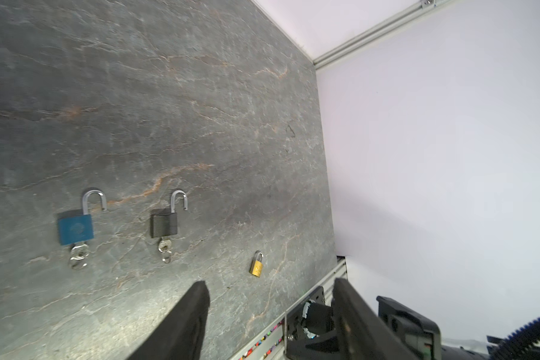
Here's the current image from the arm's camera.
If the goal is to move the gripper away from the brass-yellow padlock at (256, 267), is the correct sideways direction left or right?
Right.
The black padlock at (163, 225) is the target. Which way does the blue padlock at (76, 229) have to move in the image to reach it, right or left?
Right.
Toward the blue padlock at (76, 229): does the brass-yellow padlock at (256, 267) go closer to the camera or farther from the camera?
Closer.
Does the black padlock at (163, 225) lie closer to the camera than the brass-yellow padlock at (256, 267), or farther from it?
Closer.
